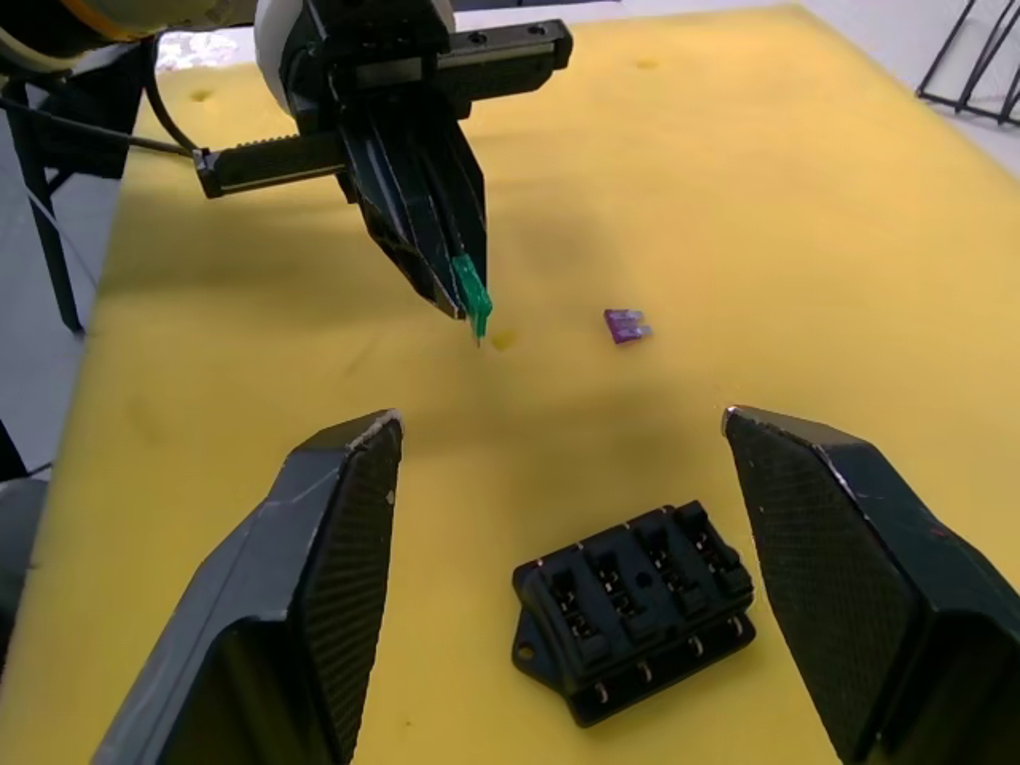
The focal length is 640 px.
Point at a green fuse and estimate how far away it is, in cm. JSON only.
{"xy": [475, 295], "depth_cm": 15.4}
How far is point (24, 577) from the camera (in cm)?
21.6
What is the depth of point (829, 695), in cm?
7.3
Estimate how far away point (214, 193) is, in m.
0.194
